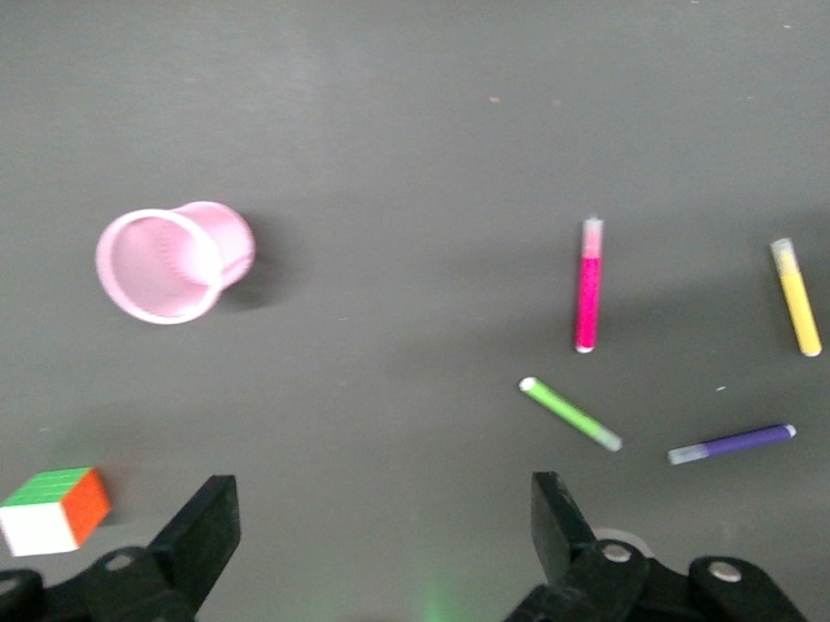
Question: To centre the pink cup in the next shot, should the wrist yaw left or right?
Answer: left

Question: If the gripper visits the pink cup and then comes home, is the homeward part of the trip rightward as seen from the wrist camera?
Answer: yes

